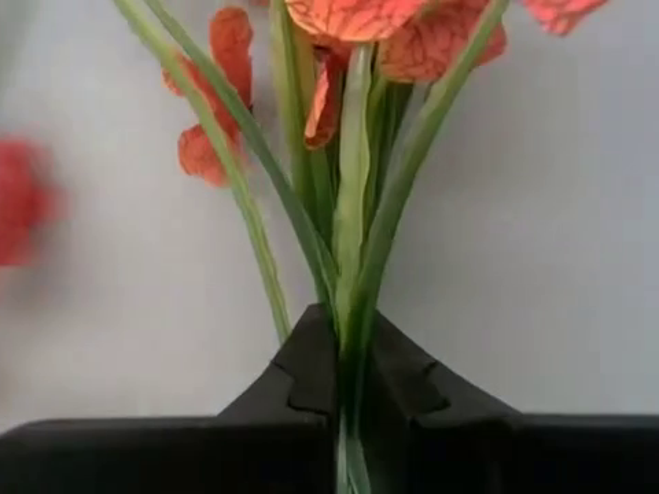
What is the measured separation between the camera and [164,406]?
0.391 ft

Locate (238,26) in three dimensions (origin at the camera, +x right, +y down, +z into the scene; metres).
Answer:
(-0.022, -0.054, 0.106)

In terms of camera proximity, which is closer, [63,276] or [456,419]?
[456,419]

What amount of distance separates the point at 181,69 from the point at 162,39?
1.2cm

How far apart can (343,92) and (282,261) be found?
0.05 meters

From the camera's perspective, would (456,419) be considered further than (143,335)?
No

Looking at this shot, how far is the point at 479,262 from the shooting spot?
108 mm

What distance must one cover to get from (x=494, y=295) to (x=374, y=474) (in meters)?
0.05

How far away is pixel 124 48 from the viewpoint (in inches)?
4.62

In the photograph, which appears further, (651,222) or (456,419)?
(651,222)

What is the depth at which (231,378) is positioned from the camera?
0.387ft

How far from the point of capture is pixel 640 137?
0.336 ft

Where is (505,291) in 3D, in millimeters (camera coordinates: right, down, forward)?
(41, 11, 107)

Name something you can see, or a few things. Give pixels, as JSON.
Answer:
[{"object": "blossoms", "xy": [349, 17]}]

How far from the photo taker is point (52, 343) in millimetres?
123

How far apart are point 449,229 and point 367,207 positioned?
25 mm

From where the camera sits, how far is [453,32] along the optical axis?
0.09m

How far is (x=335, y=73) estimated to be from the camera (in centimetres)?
8.9
